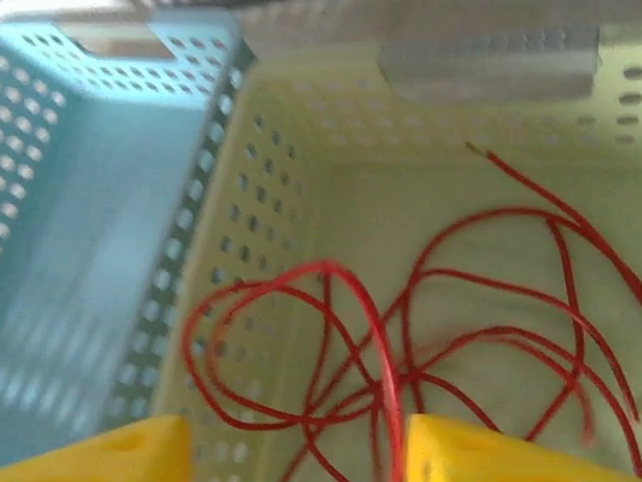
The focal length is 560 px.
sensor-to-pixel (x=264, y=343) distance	27.1 centimeters.
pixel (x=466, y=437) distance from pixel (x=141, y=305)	18.2 centimeters.
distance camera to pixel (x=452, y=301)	26.7 centimeters.
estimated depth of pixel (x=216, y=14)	27.1 centimeters.
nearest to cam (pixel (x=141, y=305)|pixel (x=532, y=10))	Pixel (x=141, y=305).
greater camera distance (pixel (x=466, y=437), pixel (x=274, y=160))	Pixel (x=274, y=160).
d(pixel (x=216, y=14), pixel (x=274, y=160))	7.9 centimeters.
